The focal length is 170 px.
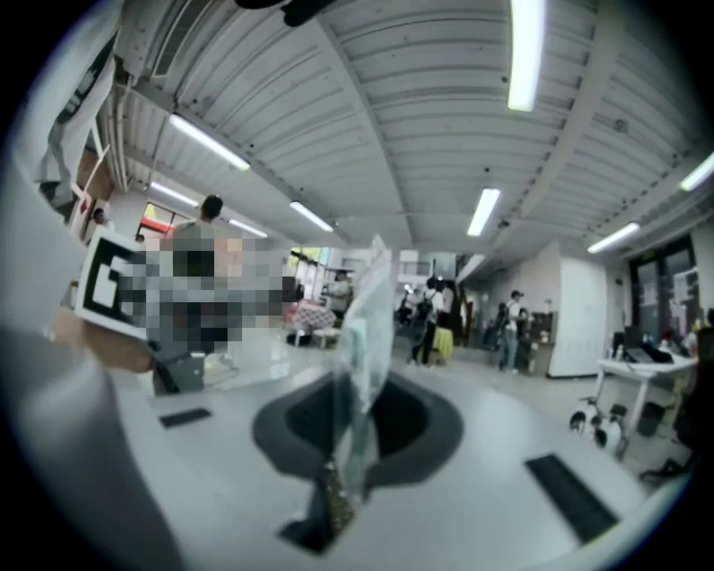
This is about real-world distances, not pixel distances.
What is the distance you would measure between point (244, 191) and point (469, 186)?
414.0 centimetres

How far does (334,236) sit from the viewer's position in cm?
489.3

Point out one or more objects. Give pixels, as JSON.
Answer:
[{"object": "thin pale flat pack", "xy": [364, 318]}]

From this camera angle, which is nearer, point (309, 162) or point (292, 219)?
point (309, 162)

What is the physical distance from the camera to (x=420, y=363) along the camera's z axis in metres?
2.802

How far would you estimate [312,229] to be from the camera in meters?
4.506

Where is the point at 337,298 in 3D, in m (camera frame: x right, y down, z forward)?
(-0.517, 0.382, 3.470)

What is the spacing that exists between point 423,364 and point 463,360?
1321mm

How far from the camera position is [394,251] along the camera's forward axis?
4.414m

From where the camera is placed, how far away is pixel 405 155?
178.6 centimetres

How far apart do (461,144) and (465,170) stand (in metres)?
0.423

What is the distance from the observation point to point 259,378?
160.9cm

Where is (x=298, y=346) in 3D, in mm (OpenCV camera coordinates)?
(-1233, 1283, 2996)

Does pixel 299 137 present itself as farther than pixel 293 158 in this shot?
No

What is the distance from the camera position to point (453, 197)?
234.6cm

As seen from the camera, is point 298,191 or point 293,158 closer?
point 293,158

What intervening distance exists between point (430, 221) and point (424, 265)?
120.51 inches

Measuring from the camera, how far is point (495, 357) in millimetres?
3130
